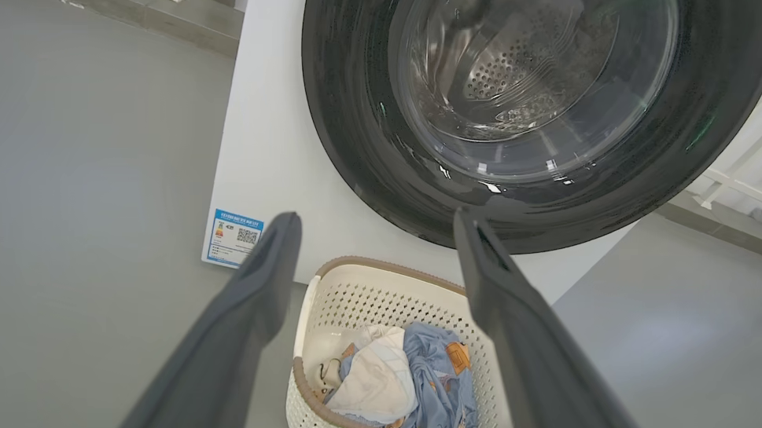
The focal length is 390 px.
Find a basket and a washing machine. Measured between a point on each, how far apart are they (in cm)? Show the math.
Basket: at (366, 291), depth ~ 56.3 cm
Washing machine: at (520, 36), depth ~ 44.0 cm
Gap across the image ~ 37.6 cm
Depth gap = 56.3 - 44.0 = 12.3 cm
Total distance = sqrt(gap across the image**2 + depth gap**2) = sqrt(37.6**2 + 12.3**2) = 39.6 cm
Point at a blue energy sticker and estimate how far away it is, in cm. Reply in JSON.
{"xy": [237, 231], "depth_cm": 53.0}
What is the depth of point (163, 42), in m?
1.06
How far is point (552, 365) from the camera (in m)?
0.07
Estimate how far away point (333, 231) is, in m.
0.54
